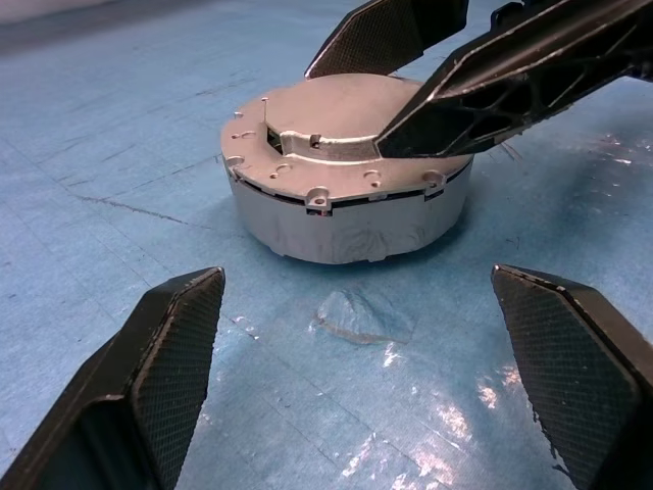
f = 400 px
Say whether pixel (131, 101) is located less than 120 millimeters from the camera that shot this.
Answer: No.
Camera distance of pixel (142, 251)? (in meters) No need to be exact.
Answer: 0.16 meters.
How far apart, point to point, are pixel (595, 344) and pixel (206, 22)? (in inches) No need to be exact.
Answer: 19 inches.
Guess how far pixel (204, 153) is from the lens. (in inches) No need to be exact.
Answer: 9 inches.
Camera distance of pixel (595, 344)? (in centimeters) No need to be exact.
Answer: 7 centimeters.
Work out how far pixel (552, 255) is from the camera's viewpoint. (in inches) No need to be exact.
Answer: 6 inches.
